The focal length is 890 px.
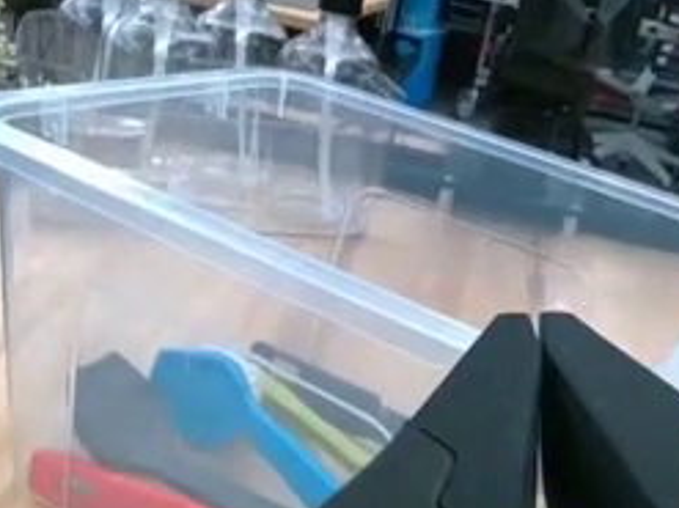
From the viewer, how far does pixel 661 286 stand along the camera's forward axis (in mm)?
351

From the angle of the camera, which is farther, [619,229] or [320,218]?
[320,218]

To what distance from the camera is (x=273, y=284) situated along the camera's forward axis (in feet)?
0.77

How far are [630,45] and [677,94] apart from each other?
12.420ft

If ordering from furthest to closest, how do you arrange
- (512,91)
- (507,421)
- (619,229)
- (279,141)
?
(512,91), (279,141), (619,229), (507,421)

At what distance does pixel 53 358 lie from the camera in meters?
0.32

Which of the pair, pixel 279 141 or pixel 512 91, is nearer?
pixel 279 141

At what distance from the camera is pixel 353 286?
229mm

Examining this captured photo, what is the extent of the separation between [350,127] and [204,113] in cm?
7.0

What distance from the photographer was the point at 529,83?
0.70 meters

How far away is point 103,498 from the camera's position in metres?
0.34

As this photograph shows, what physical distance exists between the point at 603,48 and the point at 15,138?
14.16 inches

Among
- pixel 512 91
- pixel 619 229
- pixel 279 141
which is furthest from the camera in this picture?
pixel 512 91

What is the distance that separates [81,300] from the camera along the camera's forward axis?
0.30 metres

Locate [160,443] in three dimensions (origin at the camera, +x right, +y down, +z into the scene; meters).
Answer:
(-0.057, 0.062, 0.305)

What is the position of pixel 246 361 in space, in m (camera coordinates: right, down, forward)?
(-0.026, 0.031, 0.266)

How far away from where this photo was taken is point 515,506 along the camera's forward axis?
0.206ft

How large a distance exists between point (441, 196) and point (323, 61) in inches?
9.82

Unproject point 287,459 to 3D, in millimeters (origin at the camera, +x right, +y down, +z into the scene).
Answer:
(-14, 61, 272)

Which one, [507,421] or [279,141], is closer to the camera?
[507,421]

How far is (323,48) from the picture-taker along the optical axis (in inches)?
24.66

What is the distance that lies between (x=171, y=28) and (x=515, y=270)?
0.986ft

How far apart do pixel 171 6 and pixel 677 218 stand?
366 mm
